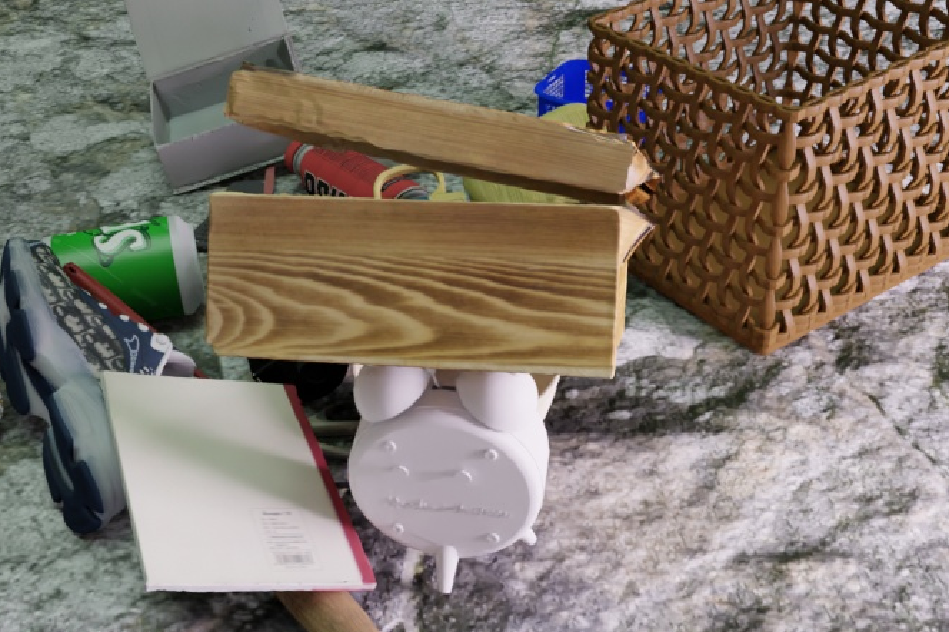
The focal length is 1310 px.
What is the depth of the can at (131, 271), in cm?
113.5
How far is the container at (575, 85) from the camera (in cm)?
131.1
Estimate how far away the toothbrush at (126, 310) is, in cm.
105.7
